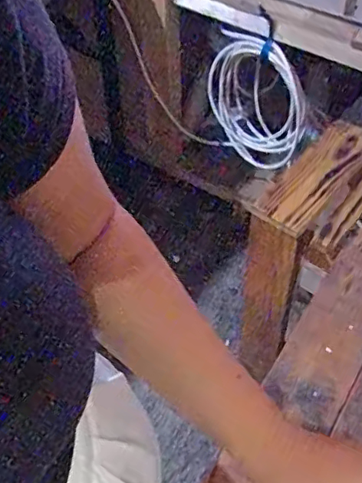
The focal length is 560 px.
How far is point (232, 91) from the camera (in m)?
1.26
